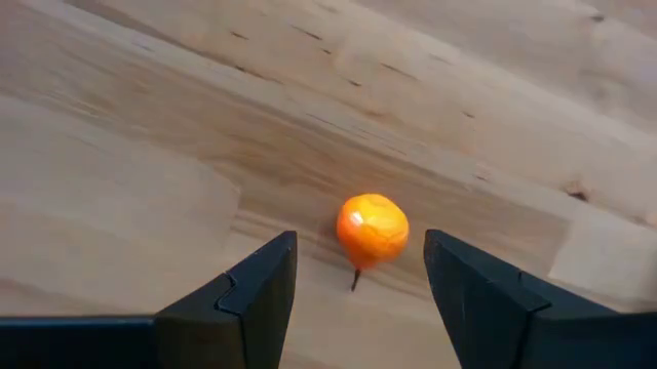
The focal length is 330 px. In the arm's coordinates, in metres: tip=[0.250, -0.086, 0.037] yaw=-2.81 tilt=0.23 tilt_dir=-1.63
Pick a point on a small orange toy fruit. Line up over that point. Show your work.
Small orange toy fruit: pixel (373, 221)
Where the gripper would land: (351, 214)
Offset right in the picture ≈ 0.009 m
Offset up in the picture ≈ -0.003 m
Picture right, in the arm's axes = (cos(yaw), sin(yaw)) = (cos(-2.81), sin(-2.81)) = (-0.946, -0.326)
Picture up, in the arm's axes = (-sin(yaw), cos(yaw)) = (0.326, -0.946)
Move = offset right × picture right + offset up × picture up = 0.009 × (-0.946, -0.326) + (-0.003) × (0.326, -0.946) = (-0.009, 0.000) m
New position = tip + move = (0.250, -0.086) + (-0.009, 0.000) = (0.241, -0.086) m
Length of the move = √((-0.009)² + 0.000²) = 0.009 m
Already lined up (within 0.02 m)? 0.009 < 0.02, so yes
